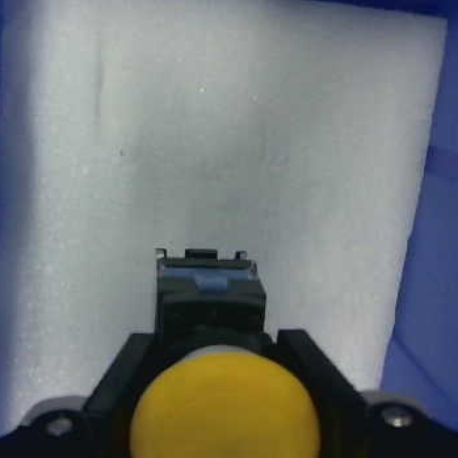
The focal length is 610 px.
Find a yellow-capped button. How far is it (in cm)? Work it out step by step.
Pixel: (225, 416)
Edges: (138, 403), (312, 403)
Apparent size = 312 − 138 = 174 px
Actual size ≈ 3.5 cm
Distance from the camera = focal length × actual size ÷ apparent size = 610 × 3.5 ÷ 174 = 12.3 cm
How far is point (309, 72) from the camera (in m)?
0.24
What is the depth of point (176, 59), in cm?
23.4
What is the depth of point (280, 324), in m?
0.26
